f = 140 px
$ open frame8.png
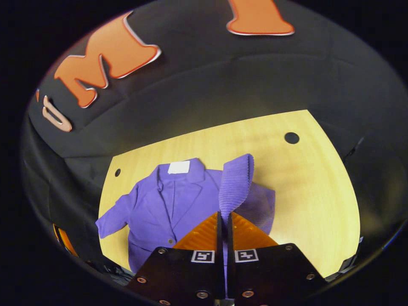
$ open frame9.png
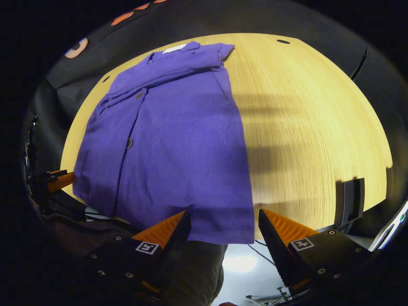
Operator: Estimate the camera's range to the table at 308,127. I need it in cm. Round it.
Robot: approx. 15 cm
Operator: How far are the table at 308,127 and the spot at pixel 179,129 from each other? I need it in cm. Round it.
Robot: approx. 18 cm
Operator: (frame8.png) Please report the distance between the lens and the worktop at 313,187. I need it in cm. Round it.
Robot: approx. 28 cm
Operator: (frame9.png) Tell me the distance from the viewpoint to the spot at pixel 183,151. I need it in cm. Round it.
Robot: approx. 18 cm
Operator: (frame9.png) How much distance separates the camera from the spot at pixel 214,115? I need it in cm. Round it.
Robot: approx. 18 cm
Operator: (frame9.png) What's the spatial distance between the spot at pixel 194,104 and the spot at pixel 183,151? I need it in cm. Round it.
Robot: approx. 8 cm
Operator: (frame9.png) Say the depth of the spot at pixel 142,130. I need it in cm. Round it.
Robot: approx. 20 cm
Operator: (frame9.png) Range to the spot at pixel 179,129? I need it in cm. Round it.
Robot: approx. 19 cm
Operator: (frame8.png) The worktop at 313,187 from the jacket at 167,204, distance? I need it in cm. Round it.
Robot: approx. 45 cm
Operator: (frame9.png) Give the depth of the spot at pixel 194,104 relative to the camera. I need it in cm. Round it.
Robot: approx. 20 cm
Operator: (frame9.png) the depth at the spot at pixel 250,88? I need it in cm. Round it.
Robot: approx. 20 cm
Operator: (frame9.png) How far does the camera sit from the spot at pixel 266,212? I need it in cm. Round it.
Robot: approx. 12 cm
